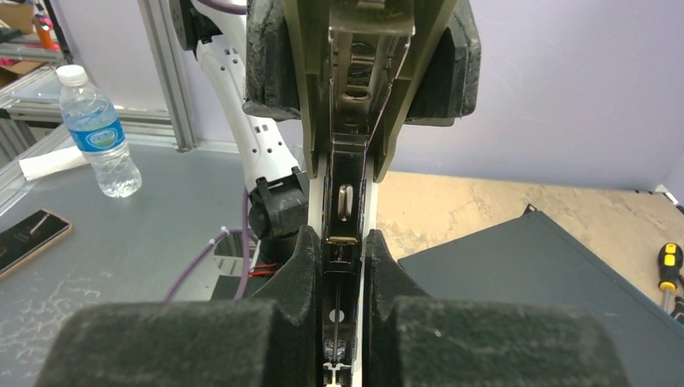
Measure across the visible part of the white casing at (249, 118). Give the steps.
Actual size ~ 18.9 cm
Endpoints: (216, 35), (274, 180)
Size in pixels = sqrt((274 - 216)**2 + (180 - 35)**2) = 156 px
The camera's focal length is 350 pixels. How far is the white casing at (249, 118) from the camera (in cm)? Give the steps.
Depth = focal length * actual size / size in pixels = 350 * 18.9 / 156 = 42.4 cm
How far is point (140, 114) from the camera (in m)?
0.761
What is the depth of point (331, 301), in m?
0.122
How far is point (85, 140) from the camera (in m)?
0.516
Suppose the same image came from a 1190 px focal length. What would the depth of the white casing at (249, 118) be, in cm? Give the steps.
Depth = focal length * actual size / size in pixels = 1190 * 18.9 / 156 = 144.2 cm
